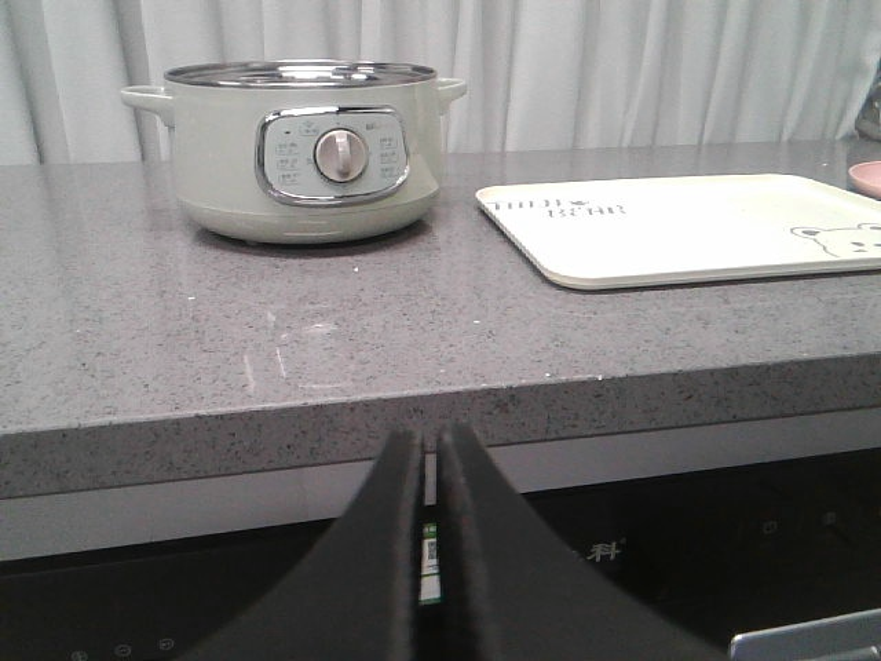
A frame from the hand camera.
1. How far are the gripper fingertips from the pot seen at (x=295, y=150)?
My estimate: 42.9 centimeters.
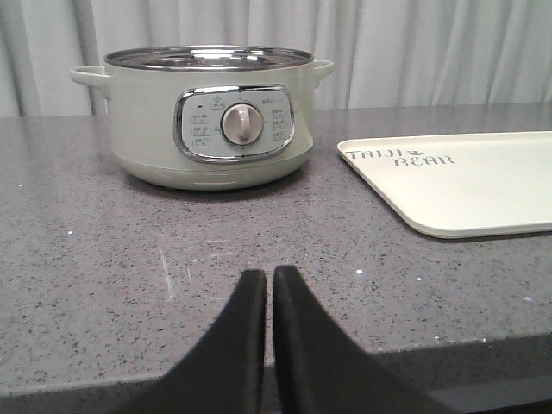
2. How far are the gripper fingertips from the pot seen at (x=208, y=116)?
My estimate: 30.2 centimeters.
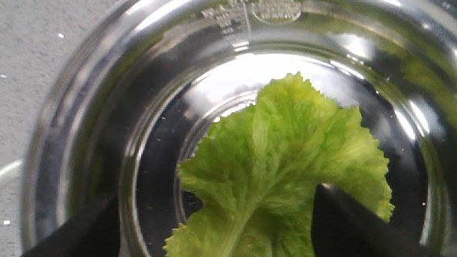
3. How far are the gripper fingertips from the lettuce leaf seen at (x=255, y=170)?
My estimate: 11.9 centimeters.
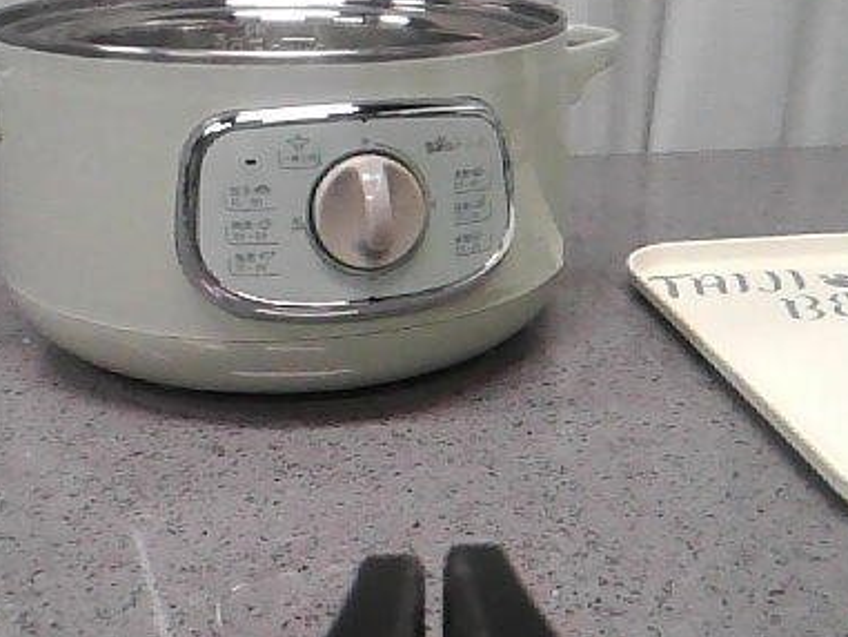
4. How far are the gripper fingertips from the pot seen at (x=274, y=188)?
My estimate: 26.4 centimeters.
